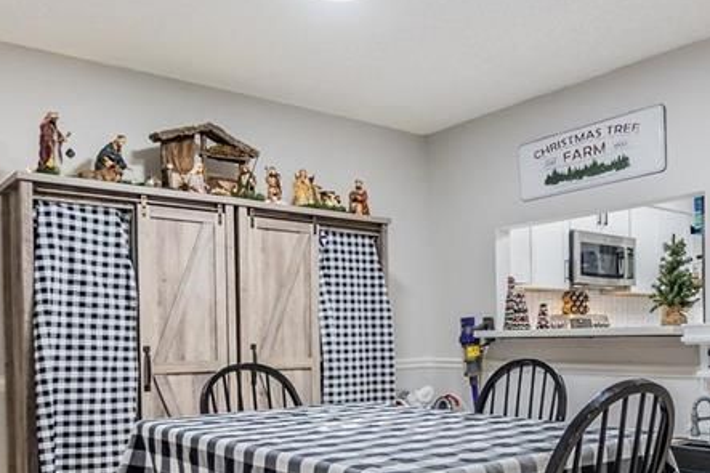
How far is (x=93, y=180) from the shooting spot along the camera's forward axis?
3.96 m

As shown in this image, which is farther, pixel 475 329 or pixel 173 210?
pixel 475 329

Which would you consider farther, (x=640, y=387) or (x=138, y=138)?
(x=138, y=138)

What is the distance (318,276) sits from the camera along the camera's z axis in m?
4.54

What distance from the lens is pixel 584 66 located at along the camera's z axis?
4162 millimetres

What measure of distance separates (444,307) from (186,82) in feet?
7.17

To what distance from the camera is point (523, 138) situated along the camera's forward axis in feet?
15.8

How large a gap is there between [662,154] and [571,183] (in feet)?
2.23

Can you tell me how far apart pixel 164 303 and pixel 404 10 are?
1892 mm

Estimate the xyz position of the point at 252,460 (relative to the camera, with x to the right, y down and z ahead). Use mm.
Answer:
(-260, 595, 1940)

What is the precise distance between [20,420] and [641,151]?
3.42m

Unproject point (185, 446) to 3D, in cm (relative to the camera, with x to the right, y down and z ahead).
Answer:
(-50, 65, 232)

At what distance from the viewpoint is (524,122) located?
481 centimetres

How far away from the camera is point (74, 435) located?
3.65 m

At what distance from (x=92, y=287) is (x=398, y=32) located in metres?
1.94

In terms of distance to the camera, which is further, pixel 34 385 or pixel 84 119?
pixel 84 119

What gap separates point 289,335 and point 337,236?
2.33ft

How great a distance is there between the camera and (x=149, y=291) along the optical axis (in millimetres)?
3992

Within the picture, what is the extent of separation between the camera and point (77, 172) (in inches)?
169

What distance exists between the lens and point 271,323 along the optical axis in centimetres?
433

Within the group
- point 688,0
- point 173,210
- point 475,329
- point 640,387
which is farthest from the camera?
point 475,329

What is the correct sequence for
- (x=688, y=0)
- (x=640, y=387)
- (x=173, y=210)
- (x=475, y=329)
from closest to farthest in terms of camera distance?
(x=640, y=387) → (x=688, y=0) → (x=173, y=210) → (x=475, y=329)

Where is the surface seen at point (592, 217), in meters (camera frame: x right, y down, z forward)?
(1.53, -0.13, 4.55)
